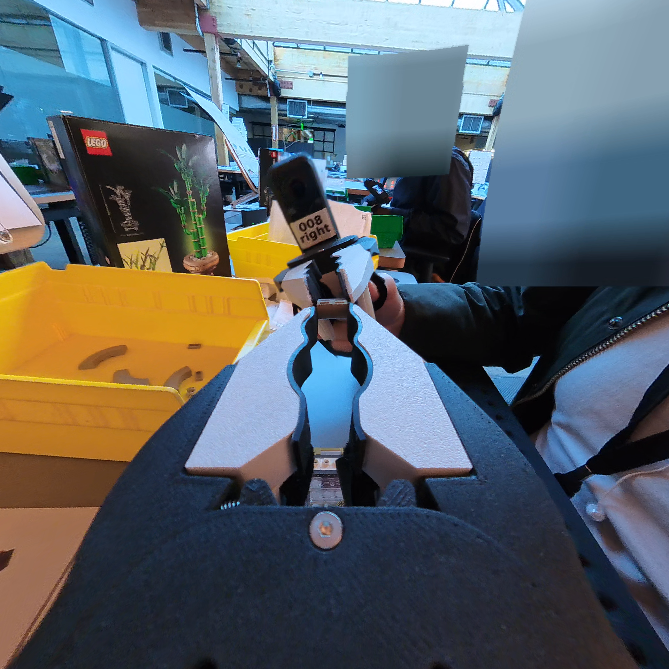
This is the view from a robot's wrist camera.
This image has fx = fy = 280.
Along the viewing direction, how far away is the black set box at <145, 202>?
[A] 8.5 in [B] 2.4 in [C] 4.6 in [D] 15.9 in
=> D
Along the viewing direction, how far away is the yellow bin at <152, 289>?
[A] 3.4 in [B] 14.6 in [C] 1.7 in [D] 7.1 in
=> B
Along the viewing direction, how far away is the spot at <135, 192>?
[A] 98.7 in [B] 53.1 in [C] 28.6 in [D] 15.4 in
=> D
